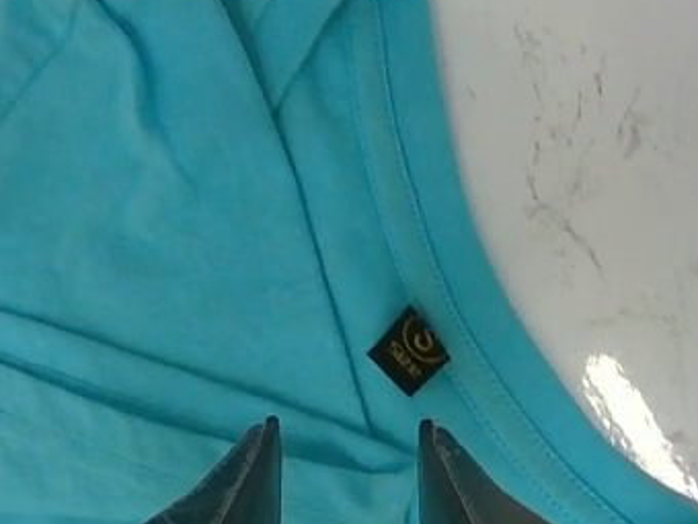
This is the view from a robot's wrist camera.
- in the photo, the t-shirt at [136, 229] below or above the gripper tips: above
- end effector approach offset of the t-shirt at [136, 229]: 82 mm
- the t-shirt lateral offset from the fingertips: left: 57 mm
